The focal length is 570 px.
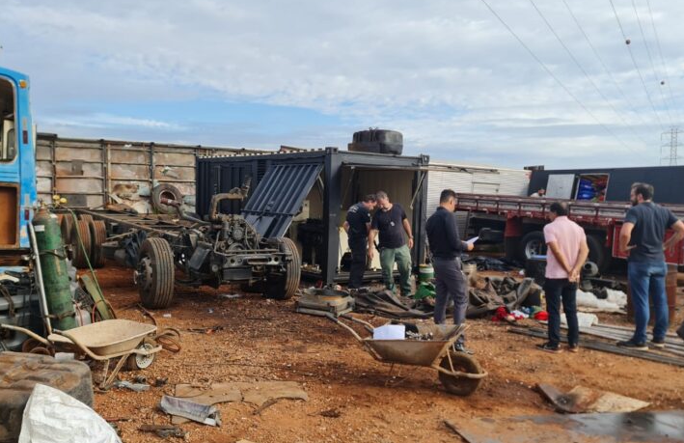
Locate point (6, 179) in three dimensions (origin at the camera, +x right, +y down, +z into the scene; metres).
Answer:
(-3.20, -0.40, 5.41)

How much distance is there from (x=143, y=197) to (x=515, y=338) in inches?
588

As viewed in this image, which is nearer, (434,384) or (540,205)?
(434,384)

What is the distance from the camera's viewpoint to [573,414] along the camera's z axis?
4719 millimetres

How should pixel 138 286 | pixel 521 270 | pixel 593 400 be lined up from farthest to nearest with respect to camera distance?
pixel 521 270, pixel 138 286, pixel 593 400

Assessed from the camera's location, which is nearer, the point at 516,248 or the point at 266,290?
the point at 266,290

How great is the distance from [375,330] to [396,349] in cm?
40

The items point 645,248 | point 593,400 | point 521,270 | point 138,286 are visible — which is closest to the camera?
point 593,400

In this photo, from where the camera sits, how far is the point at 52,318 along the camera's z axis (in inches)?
194

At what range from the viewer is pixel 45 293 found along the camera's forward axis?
4.97 metres

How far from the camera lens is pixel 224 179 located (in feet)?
45.0

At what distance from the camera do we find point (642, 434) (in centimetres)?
431

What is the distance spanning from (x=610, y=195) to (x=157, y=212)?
43.0 feet

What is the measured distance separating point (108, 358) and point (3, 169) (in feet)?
7.38

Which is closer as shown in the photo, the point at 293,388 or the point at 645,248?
the point at 293,388

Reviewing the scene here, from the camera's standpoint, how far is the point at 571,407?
15.9 ft

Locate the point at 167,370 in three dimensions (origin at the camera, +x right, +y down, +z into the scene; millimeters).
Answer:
(-1668, 1419, 5429)

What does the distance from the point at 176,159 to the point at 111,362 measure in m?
15.2

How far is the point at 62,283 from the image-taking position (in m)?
5.01

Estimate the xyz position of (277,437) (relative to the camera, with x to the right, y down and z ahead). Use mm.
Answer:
(-464, 1550, 4085)

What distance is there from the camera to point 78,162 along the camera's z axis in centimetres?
1776

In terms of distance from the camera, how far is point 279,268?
344 inches

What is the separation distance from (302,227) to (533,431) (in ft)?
24.7
